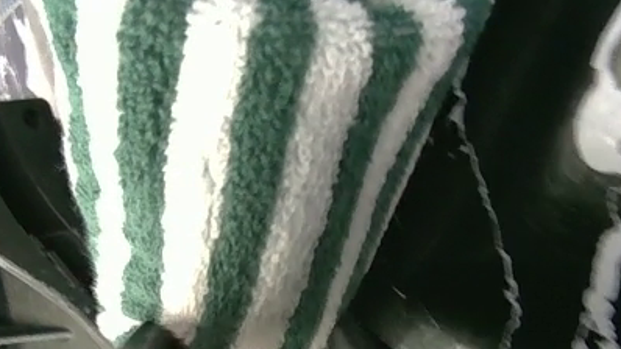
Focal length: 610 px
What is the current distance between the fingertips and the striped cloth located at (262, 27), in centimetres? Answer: 8.2 cm
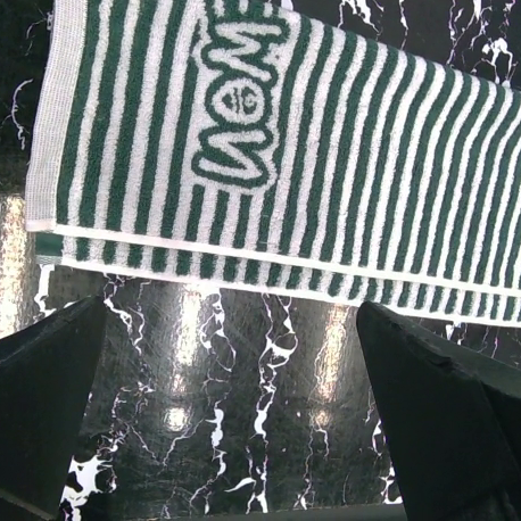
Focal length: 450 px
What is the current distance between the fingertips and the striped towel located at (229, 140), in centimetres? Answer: 16.6 cm
